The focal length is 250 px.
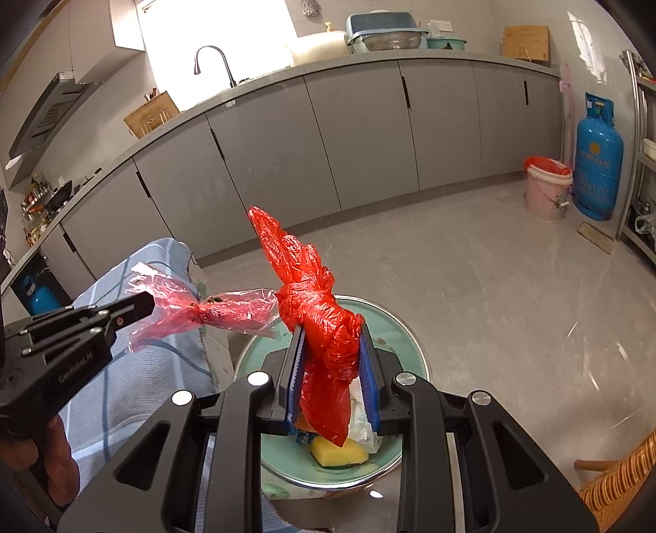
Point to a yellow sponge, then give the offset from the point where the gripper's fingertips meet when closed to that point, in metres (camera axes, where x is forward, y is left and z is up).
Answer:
(338, 453), offset (0.129, -0.012, -0.196)

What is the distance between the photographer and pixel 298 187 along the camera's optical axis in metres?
1.083

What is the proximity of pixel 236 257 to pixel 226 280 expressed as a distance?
173mm

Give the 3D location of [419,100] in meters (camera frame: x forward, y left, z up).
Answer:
(0.880, -0.398, 0.745)

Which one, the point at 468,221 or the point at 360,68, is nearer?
the point at 360,68

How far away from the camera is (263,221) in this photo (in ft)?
0.547

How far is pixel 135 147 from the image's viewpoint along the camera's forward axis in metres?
0.797

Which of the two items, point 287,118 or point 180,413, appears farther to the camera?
point 287,118

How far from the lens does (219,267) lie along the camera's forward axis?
4.097 feet

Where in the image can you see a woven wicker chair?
(619,484)

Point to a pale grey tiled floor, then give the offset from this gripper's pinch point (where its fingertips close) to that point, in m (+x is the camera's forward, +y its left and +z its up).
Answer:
[472,287], offset (0.628, -0.483, -0.023)

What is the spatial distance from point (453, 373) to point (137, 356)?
0.670 metres

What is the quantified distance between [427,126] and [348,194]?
0.502m

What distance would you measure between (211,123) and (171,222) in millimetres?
529

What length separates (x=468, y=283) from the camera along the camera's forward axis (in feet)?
2.549

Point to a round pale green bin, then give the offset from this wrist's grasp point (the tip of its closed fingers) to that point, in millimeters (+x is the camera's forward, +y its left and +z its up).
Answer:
(404,340), offset (130, -81, -40)

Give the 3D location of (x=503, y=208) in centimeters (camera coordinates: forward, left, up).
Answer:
(102.3, -87.8, 30.8)

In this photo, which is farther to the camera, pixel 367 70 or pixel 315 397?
pixel 367 70

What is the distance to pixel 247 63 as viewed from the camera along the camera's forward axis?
107.8 centimetres

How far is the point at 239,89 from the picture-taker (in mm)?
765

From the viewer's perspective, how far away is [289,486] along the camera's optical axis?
19.6cm
